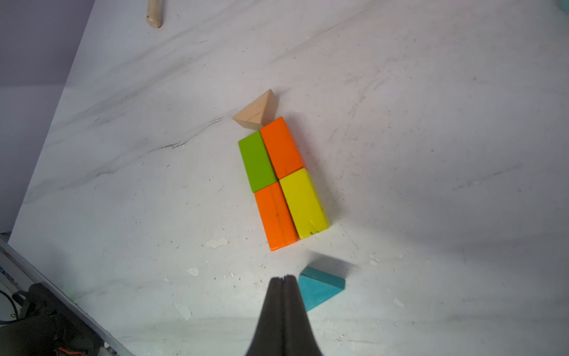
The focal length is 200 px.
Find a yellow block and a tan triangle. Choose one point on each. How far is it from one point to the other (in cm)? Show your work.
Yellow block: pixel (309, 217), depth ≈ 19.3 cm
Tan triangle: pixel (259, 111), depth ≈ 23.2 cm
Offset in the image plane ≈ 11.8 cm
Depth offset = 23.2 - 19.3 = 3.9 cm
Total distance = sqrt(offset in the image plane^2 + depth offset^2) = sqrt(11.8^2 + 3.9^2) = 12.4 cm
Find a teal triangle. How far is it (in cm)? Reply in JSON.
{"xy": [321, 286], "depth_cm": 18.2}
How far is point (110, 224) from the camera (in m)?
0.324
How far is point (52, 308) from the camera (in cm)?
32.1
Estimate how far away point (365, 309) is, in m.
0.191
